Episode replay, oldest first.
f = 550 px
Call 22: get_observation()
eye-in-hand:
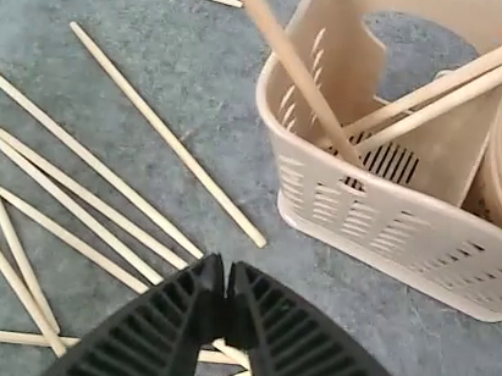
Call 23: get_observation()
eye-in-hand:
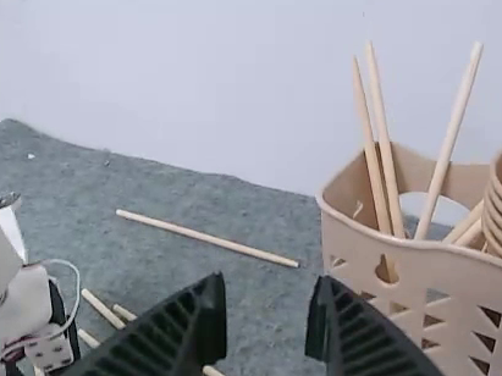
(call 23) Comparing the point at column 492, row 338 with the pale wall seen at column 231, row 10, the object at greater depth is the pale wall seen at column 231, row 10.
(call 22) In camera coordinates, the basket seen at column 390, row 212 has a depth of 19 centimeters.
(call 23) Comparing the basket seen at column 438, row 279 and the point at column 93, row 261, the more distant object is the point at column 93, row 261.
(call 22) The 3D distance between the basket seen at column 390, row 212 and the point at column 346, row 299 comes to 13 centimeters.
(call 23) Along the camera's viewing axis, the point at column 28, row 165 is 66 centimeters out.
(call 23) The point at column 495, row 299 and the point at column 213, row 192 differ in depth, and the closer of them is the point at column 495, row 299.
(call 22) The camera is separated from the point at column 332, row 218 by 25 centimeters.
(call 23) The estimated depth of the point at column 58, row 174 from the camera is 63 centimeters.
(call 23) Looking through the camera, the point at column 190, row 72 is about 56 centimeters away.
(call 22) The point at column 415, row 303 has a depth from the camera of 30 centimeters.
